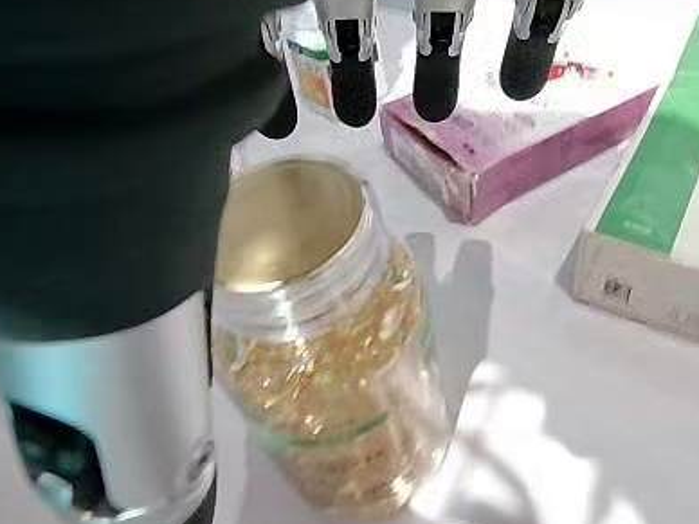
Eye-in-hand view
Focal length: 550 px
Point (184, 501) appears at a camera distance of 9 cm.
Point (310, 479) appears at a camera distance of 16 cm.
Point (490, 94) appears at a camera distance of 27 cm.
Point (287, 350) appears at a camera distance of 13 cm.
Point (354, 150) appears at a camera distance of 29 cm.
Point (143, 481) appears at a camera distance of 8 cm.
